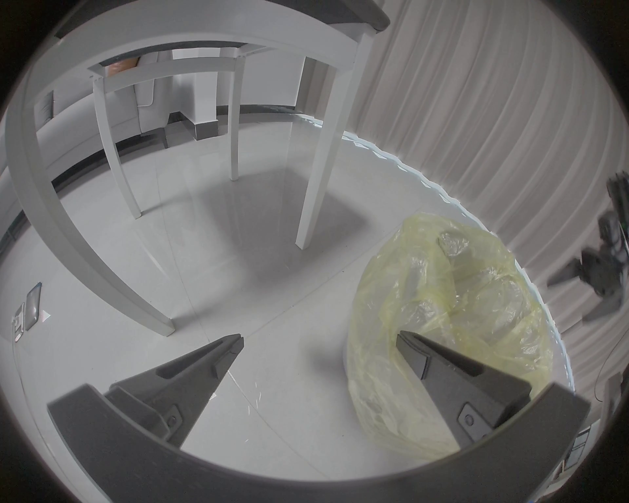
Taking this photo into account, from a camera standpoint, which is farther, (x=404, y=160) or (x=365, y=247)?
(x=404, y=160)

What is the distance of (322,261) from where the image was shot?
401 mm

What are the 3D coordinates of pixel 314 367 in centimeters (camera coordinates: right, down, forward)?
(-0.1, 19.4, 25.6)

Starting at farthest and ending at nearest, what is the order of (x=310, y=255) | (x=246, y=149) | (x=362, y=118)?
(x=362, y=118) → (x=246, y=149) → (x=310, y=255)

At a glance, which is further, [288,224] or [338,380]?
[288,224]

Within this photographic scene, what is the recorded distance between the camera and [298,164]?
27.97 inches

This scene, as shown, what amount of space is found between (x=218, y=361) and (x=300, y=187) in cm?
59.3

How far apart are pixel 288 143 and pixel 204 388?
108.7cm

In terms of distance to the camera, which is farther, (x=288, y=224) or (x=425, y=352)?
(x=288, y=224)

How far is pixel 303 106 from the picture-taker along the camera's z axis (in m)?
1.516

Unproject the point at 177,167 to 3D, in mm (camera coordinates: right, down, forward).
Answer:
(-562, -350, 524)

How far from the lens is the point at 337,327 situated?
31.0 centimetres

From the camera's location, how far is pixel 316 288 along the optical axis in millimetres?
353

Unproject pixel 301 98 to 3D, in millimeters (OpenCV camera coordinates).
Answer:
(-156, -1724, 1473)

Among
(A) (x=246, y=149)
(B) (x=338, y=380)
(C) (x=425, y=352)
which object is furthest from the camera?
(A) (x=246, y=149)

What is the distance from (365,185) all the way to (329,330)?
2.177 feet

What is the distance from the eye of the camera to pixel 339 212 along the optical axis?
1.777 ft

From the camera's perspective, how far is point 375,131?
1206 millimetres

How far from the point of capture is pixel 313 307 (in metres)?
0.325

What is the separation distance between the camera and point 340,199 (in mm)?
596

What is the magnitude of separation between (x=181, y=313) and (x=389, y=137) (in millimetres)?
1589

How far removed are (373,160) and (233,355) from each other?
1.269m

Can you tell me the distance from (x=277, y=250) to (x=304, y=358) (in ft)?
0.779
